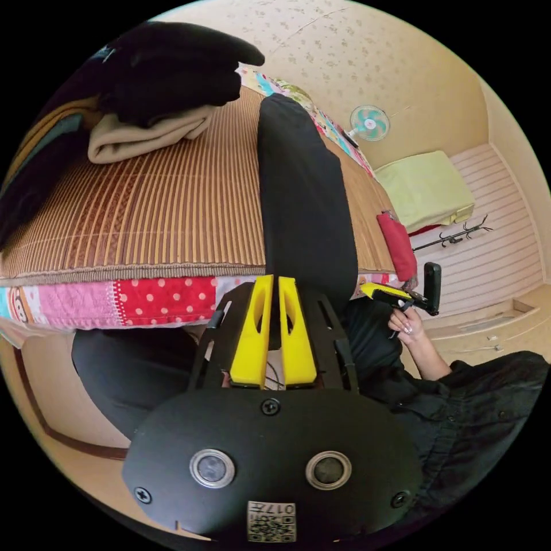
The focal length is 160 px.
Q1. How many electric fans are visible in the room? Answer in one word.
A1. One

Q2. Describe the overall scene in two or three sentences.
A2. A wide fisheye view shows a bedroom with a bed covered by a brown striped mat, with folded clothes piled on it and a dark garment laid across it. A black gripper with yellow jaws points toward the bed, and a person in dark clothing holds another black and yellow device at the right. Patterned wallpaper, a fan and a pale green cloth-covered item are in the background.

Q3. Identify whichever of the red cloth at pixel (x=398, y=247) and pixel (x=229, y=407) lies farther from the camera. Use a full sentence.
A3. For the red cloth at pixel (x=398, y=247) versus pixel (x=229, y=407), the deeper object is the red cloth at pixel (x=398, y=247).

Q4. Depth estimate for pixel (x=417, y=247), please. In inches, please. A rough figure will do. Use a full sentence.
A4. In this image, the depth of pixel (x=417, y=247) is roughly 63 in.

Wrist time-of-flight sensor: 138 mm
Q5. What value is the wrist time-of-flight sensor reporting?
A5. 138 mm

Q6. Say the depth of pixel (x=419, y=247). In inches, please. A rough figure will do. Use a full sentence.
A6. Pixel (x=419, y=247) appears at a camera distance of 63 in.

